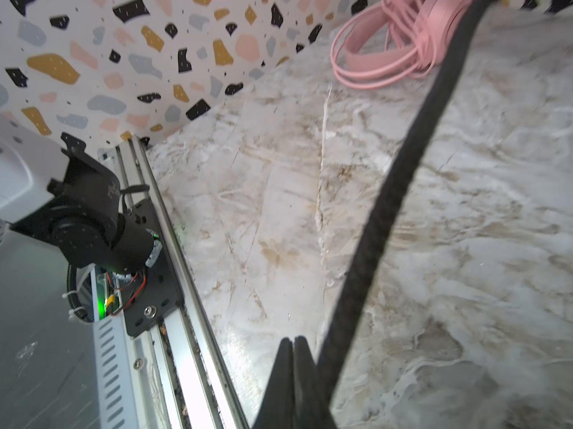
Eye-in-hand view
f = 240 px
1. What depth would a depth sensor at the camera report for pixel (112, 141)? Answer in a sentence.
Seen from the camera, pixel (112, 141) lies at a depth of 52.9cm.
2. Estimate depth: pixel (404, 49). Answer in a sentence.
The distance from the camera to pixel (404, 49) is 36.6cm.
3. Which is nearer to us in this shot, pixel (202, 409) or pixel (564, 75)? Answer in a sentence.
When pixel (202, 409) and pixel (564, 75) are compared by distance to the camera, the closer is pixel (202, 409).
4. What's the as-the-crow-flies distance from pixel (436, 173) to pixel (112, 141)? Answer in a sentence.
The vector from pixel (436, 173) to pixel (112, 141) has a length of 61.5cm.
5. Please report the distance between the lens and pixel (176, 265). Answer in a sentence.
The distance from the camera to pixel (176, 265) is 33.2cm.
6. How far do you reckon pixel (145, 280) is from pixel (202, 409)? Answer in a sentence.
The actual distance between pixel (145, 280) and pixel (202, 409) is close to 16.2cm.
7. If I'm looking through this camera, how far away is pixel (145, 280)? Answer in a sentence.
The picture puts pixel (145, 280) at a depth of 32.0cm.
